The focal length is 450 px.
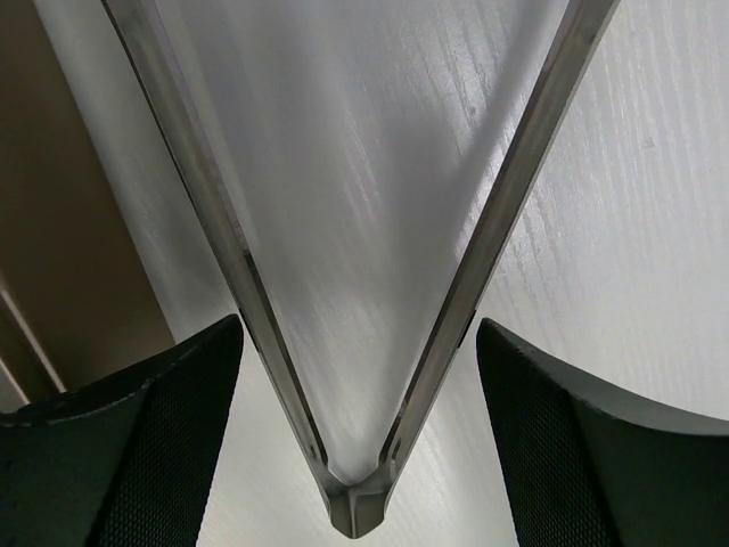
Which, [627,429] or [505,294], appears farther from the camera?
[505,294]

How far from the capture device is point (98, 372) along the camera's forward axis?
10.8 centimetres

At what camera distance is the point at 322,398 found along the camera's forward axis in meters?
0.176

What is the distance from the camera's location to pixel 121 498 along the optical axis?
0.247 ft

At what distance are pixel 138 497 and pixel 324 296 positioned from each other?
0.086m

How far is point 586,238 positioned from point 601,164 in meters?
0.025

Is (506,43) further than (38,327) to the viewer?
Yes

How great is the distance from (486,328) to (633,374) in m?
0.082

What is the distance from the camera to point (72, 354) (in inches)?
3.93

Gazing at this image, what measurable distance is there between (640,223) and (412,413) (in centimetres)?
10.8

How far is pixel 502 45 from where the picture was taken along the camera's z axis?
12.1 centimetres

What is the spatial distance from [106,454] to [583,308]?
0.151 m

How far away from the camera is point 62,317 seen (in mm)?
99

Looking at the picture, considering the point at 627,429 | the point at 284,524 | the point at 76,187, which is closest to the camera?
the point at 627,429

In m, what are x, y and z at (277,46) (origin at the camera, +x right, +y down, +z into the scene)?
(-0.024, -0.061, 0.120)

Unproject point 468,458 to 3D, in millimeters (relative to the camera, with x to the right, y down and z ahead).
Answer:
(45, 82, 195)

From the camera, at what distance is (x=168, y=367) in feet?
0.316

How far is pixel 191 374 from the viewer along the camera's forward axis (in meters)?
0.105

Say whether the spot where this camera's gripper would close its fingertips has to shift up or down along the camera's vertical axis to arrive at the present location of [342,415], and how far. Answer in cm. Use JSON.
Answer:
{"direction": "down", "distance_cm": 4.0}

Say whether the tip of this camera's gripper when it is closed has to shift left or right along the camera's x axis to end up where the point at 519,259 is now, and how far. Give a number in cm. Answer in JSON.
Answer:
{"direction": "right", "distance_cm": 5.5}

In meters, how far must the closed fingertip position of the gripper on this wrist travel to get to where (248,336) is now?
0.042

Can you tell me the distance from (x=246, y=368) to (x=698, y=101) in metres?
0.171

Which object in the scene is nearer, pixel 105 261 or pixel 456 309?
pixel 105 261

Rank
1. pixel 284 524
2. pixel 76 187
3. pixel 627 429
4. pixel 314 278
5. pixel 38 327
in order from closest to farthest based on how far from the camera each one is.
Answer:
1. pixel 627 429
2. pixel 38 327
3. pixel 76 187
4. pixel 314 278
5. pixel 284 524

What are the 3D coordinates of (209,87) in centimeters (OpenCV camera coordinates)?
(-4.4, -5.2, 12.3)

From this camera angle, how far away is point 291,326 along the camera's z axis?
16.0 cm

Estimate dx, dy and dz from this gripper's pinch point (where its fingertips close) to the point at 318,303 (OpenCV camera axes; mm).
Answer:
(-14, -7, 7)
